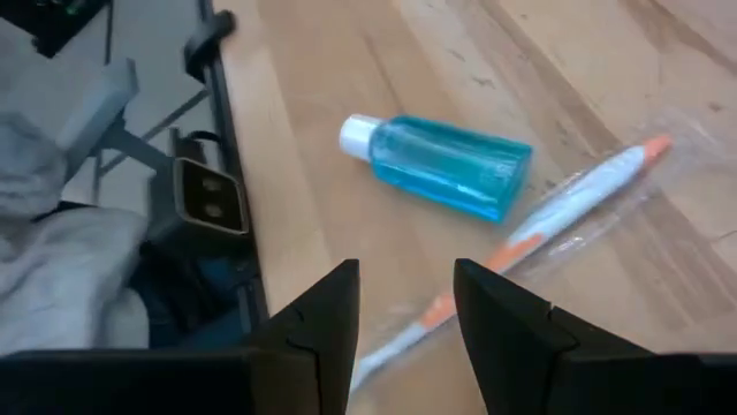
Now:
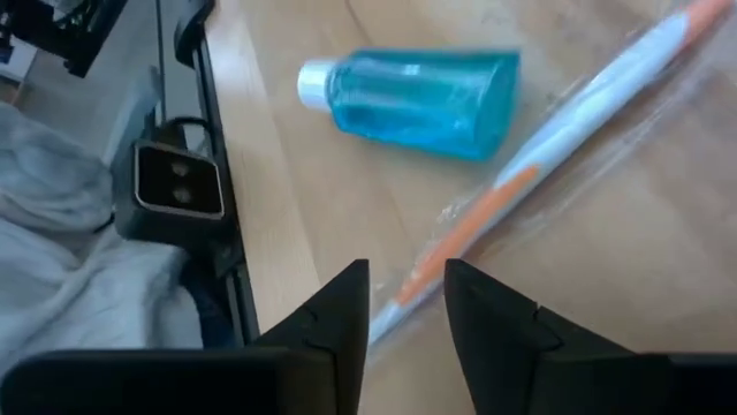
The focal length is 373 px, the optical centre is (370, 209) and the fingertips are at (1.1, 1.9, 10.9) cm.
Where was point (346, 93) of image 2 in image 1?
[390, 153]
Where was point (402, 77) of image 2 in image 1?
[443, 150]
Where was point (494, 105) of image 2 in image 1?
[512, 184]
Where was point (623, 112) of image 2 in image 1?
[600, 205]
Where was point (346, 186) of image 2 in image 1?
[373, 224]
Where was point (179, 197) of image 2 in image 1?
[209, 212]
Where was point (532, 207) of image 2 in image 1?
[533, 262]
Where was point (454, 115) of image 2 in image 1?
[484, 188]
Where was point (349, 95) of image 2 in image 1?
[393, 154]
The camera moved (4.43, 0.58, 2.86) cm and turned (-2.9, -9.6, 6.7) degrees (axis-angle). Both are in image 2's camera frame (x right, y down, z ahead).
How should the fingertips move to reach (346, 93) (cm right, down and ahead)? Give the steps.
Match in image 1: (390, 153)
Lens distortion: small
Corrected for the turn = (390, 153) rotated by (2.9, 9.6, -6.7) degrees = (446, 126)
Disparity in x = 446 - 346 = 100 px
Pixels from centre = 446 - 370 = 76 px
Depth = (focal length · move right - pixels from centre · move ahead) / disparity = (373 · 4.43 - 76 · 2.86) / 100 = (1652.39 - 217.36) / 100 = 1435.03 / 100 = 14.4 cm
Right of the camera = (x - centre x) · depth / focal length = (346 - 370) · 14.4 / 373 = -0.9 cm
Down from the camera = (y - centre y) · depth / focal length = (93 - 209) · 14.4 / 373 = -4.5 cm
Offset = (right, down, depth) - fingertips = (-0.9, -4.5, 14.4) - (1.1, 1.9, 10.9) = (-2.0, -6.4, 3.5) cm
Between the fingers? no
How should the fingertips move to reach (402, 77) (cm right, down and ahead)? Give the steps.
Match in image 1: (443, 150)
Lens distortion: small
Corrected for the turn = (443, 150) rotated by (2.9, 9.6, -6.7) degrees = (503, 115)
Disparity in x = 503 - 402 = 101 px
Pixels from centre = 503 - 370 = 133 px
Depth = (focal length · move right - pixels from centre · move ahead) / disparity = (373 · 4.43 - 133 · 2.86) / 101 = (1652.39 - 380.38) / 101 = 1272.01 / 101 = 12.6 cm
Right of the camera = (x - centre x) · depth / focal length = (402 - 370) · 12.6 / 373 = 1.1 cm
Down from the camera = (y - centre y) · depth / focal length = (77 - 209) · 12.6 / 373 = -4.5 cm
Offset = (right, down, depth) - fingertips = (1.1, -4.5, 12.6) - (1.1, 1.9, 10.9) = (0.0, -6.4, 1.7) cm
Between the fingers? no
